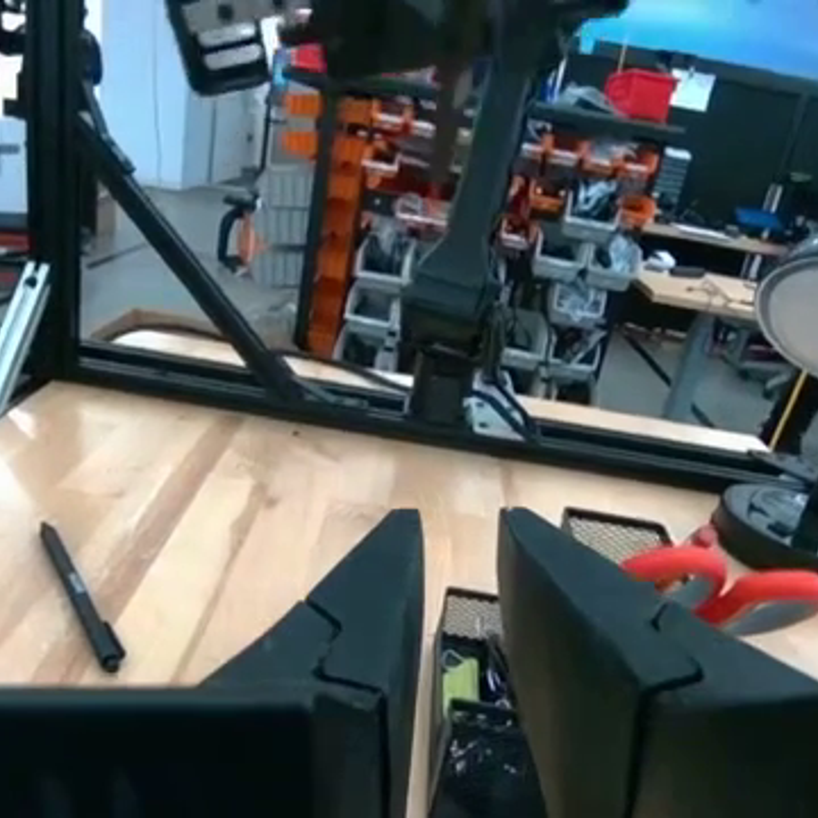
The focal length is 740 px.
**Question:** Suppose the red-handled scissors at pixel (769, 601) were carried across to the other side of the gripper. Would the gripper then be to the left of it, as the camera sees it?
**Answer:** No

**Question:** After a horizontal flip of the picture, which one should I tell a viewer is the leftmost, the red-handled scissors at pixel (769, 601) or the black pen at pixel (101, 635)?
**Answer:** The red-handled scissors

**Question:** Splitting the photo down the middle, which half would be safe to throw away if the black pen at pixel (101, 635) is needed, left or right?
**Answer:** Right

